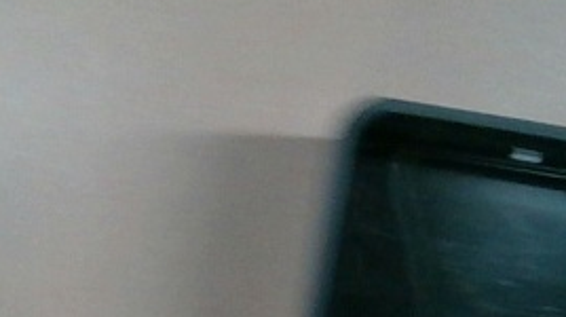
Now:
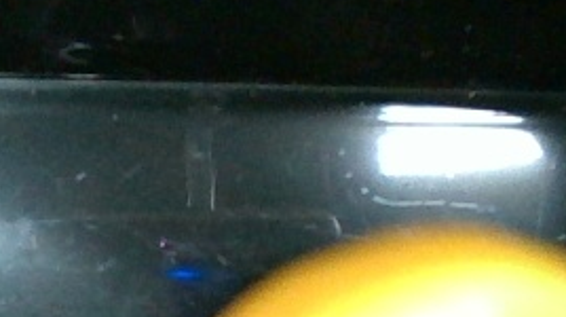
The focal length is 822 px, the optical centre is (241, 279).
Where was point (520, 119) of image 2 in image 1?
out of view
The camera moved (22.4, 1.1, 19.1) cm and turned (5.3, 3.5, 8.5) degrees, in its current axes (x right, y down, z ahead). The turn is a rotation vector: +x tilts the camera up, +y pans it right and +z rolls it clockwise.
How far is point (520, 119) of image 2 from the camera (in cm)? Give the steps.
Same point in image 1: out of view, so can't triangulate
Depth by eye: about 15.8 cm
